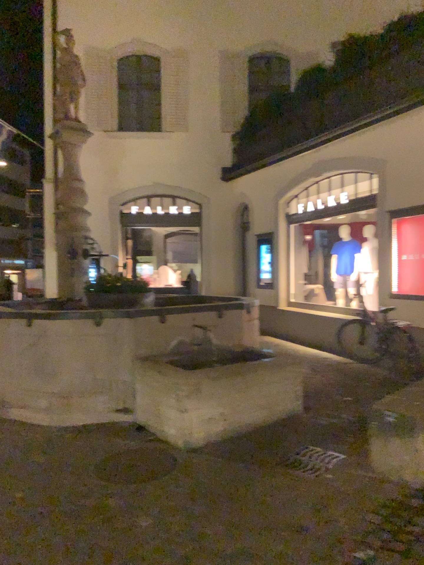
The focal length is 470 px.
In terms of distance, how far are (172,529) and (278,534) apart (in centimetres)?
62

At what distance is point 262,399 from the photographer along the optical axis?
14.2ft

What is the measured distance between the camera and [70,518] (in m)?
2.91

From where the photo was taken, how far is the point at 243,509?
2965 mm

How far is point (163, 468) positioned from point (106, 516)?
2.34 ft

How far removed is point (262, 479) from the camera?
11.1 ft

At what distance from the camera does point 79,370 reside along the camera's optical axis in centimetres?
468

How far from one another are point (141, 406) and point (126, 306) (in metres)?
1.02

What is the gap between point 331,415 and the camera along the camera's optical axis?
4492 millimetres

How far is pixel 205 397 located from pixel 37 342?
182 cm

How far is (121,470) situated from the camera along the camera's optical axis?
355 centimetres

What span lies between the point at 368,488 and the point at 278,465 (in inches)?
27.1

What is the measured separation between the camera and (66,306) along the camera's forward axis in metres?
4.71

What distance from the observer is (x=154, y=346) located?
4906mm

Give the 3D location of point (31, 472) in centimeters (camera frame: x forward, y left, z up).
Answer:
(357, 136, -148)

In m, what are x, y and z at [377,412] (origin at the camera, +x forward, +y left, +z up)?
(3.45, -1.22, -1.00)

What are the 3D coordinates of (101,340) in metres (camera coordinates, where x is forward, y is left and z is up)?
(4.70, 1.09, -0.63)
